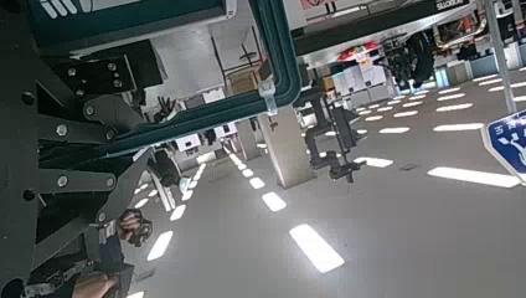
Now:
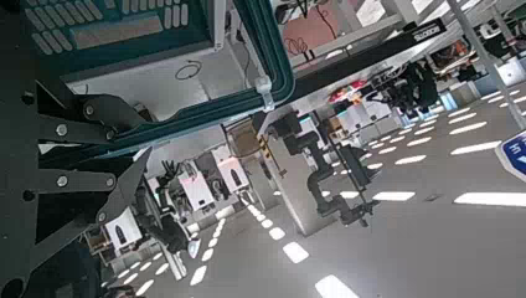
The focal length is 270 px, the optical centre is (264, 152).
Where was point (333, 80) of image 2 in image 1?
[347, 38]
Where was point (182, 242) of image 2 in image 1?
[175, 178]
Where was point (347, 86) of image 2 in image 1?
[360, 46]
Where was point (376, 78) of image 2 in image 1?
[388, 43]
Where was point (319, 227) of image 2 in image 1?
[299, 182]
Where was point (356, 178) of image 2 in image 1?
[343, 140]
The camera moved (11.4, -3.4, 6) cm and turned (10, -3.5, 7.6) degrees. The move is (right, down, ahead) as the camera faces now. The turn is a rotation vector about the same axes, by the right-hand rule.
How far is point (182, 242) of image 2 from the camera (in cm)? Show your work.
Match in image 1: (175, 178)
Lens distortion: small
With the camera's turn undone = (175, 178) rotated by (-10, 3.5, -7.6) degrees = (197, 237)
Disparity in x = 197 - 182 = 15 px
Pixels from centre = 197 - 264 = -67 px
Depth = (focal length * move right - pixels from centre * move ahead) / disparity = (270 * 11.4 - (-67) * 6) / 15 = (3078 - (-402)) / 15 = 3480 / 15 = 232.0 cm
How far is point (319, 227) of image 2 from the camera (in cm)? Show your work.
Match in image 1: (299, 182)
Lens distortion: small
With the camera's turn undone = (299, 182) rotated by (-10, 3.5, -7.6) degrees = (324, 225)
Disparity in x = 324 - 319 = 5 px, too small to triangulate
Estimated depth ≈ 535.9 cm
